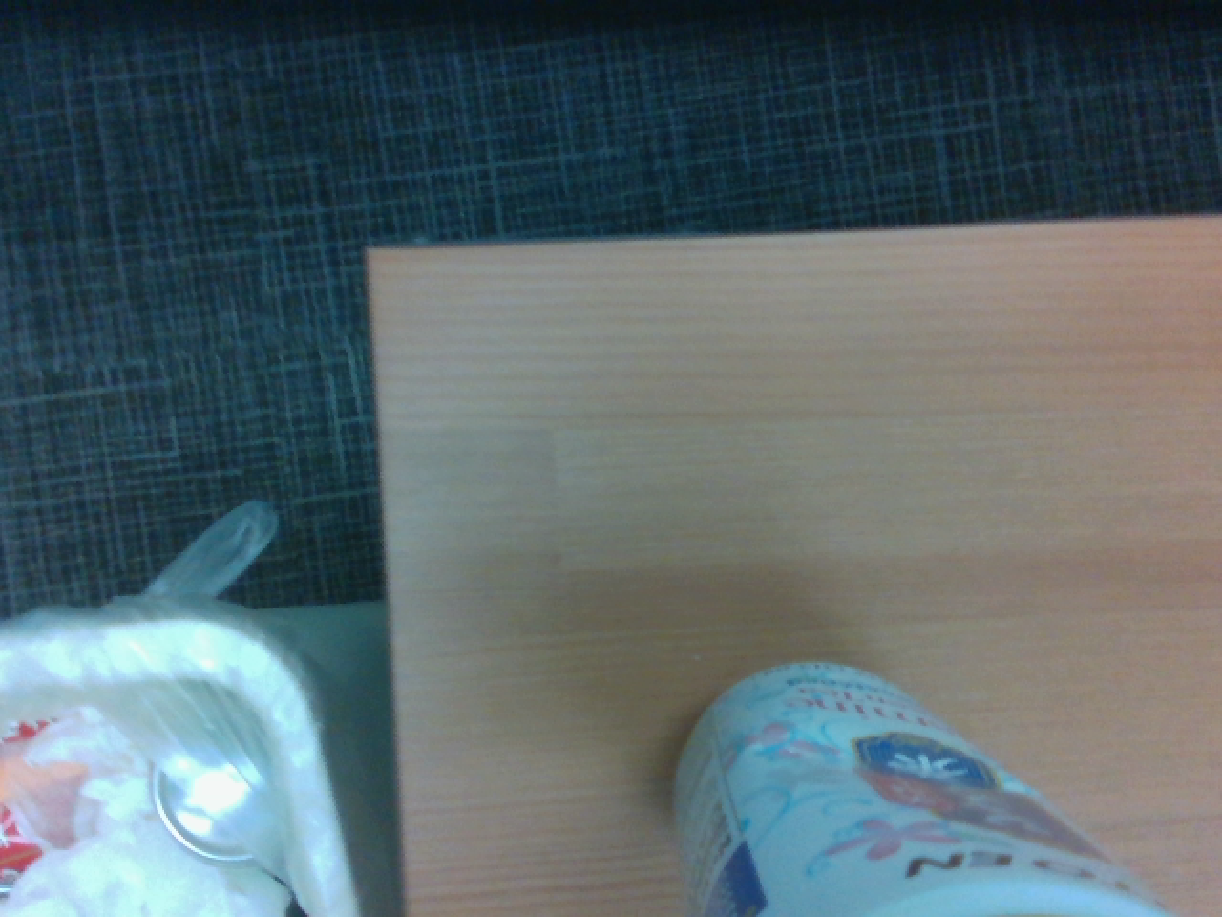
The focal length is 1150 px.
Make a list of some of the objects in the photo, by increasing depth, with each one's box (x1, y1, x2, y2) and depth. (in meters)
1. trash bin: [0, 504, 403, 917], 0.321 m
2. clear plastic bag: [0, 502, 357, 917], 0.332 m
3. crumpled white tissue: [6, 707, 155, 841], 0.407 m
4. metal can: [0, 720, 52, 900], 0.424 m

